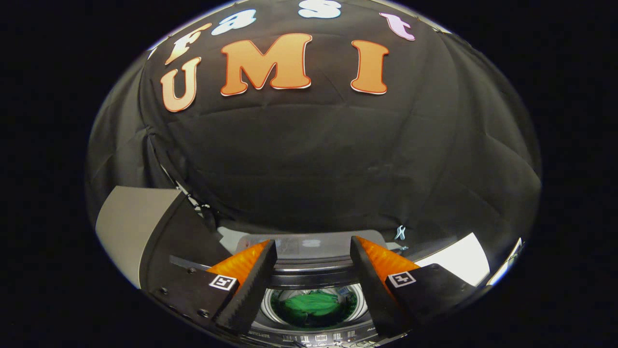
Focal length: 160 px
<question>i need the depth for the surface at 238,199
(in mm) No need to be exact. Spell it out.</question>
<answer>eight hundred forty-nine millimetres</answer>
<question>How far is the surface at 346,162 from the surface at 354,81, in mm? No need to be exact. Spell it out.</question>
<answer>four hundred eighteen millimetres</answer>
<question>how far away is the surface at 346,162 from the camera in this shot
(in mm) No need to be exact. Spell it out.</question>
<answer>seven hundred fourteen millimetres</answer>
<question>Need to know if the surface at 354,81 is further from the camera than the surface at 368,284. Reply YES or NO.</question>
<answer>YES</answer>
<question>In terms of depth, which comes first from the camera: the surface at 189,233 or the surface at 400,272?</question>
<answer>the surface at 400,272</answer>
